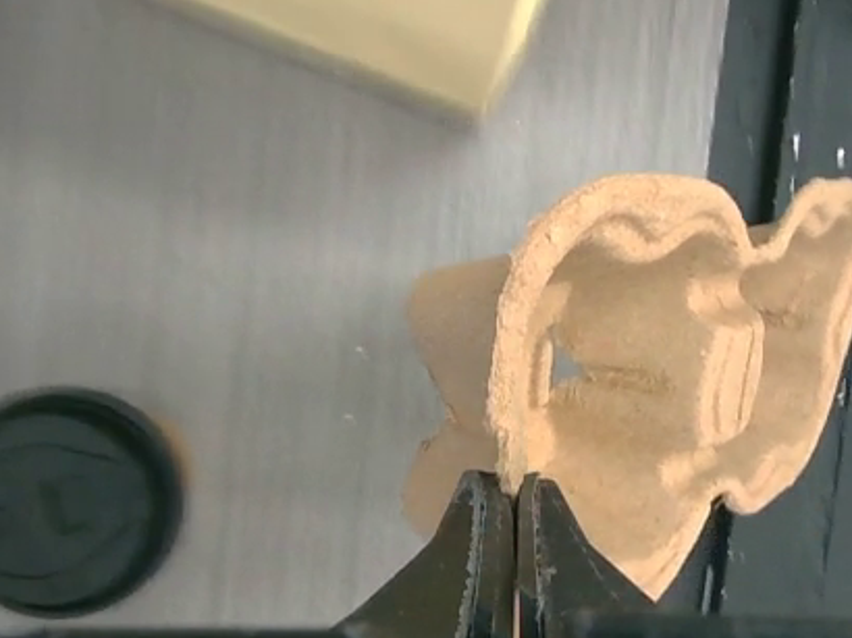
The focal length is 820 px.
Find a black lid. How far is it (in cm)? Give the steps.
Position in the image: (63, 481)
Edge pixels: (63, 389), (63, 616)
Span in pixels = 616 − 389 = 227 px
True span ≈ 8.5 cm
Distance from the camera = focal length × true span ÷ span in pixels = 820 × 8.5 ÷ 227 = 30.7 cm
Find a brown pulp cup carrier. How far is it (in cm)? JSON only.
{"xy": [705, 325], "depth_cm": 18.9}
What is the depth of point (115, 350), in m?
0.396
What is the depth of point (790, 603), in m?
0.466
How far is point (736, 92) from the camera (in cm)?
46.1
